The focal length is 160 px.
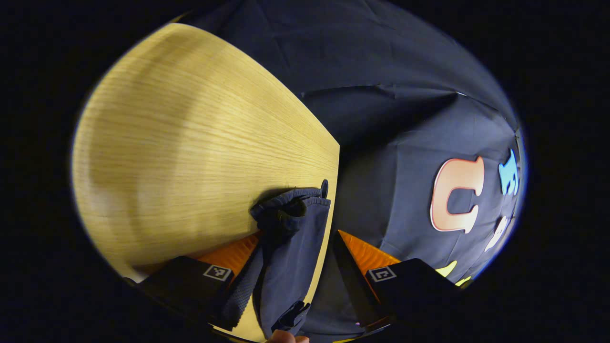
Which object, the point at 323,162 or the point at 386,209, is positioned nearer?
the point at 323,162

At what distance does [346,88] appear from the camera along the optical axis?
430mm

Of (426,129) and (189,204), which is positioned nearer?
(189,204)

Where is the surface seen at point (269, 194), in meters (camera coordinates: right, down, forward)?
(-0.035, 0.023, 0.155)

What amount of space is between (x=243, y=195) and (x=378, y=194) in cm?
40.7

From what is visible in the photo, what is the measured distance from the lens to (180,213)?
0.223ft

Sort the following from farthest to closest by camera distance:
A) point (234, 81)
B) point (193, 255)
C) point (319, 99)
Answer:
point (319, 99), point (234, 81), point (193, 255)

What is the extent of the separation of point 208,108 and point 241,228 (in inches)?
4.39

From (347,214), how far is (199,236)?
1.458ft

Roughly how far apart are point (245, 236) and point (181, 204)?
71mm

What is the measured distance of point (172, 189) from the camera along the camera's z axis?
64mm

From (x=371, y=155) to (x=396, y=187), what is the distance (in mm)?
138

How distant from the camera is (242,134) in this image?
0.362 feet

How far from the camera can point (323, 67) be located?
0.372 meters

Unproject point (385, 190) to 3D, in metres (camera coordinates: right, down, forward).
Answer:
(0.247, 0.055, 0.407)

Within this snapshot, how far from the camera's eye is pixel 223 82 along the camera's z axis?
8.1cm

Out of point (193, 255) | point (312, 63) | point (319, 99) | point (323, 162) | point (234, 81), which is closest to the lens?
point (193, 255)

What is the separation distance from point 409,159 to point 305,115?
0.367 meters

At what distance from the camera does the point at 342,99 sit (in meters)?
0.469

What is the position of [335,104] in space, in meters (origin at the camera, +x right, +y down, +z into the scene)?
(0.117, -0.289, 0.486)

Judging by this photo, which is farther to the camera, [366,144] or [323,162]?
[366,144]

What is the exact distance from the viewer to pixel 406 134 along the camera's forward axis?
0.386 metres

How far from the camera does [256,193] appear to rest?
0.442ft
